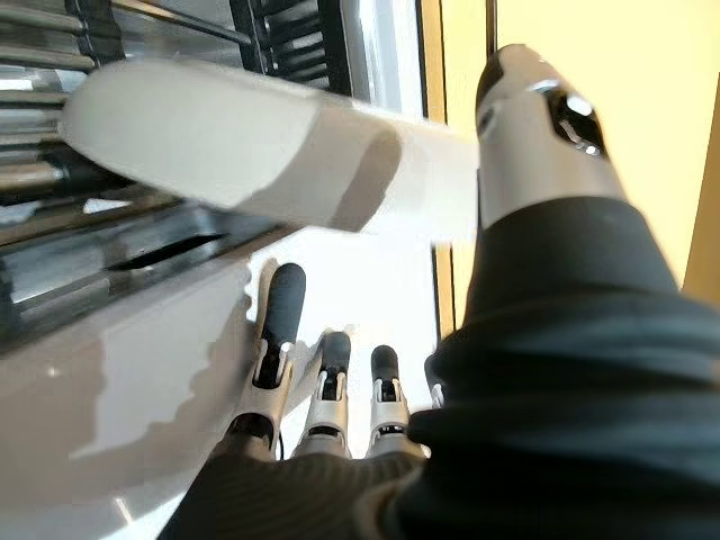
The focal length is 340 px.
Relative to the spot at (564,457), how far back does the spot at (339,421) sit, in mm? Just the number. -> 70
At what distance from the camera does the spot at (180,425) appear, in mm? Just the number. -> 99
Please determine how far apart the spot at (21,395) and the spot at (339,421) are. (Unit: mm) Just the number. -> 79
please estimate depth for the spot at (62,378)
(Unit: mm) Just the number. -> 72
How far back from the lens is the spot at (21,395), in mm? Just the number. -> 66
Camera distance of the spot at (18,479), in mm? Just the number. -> 66
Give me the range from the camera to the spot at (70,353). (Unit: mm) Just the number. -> 73
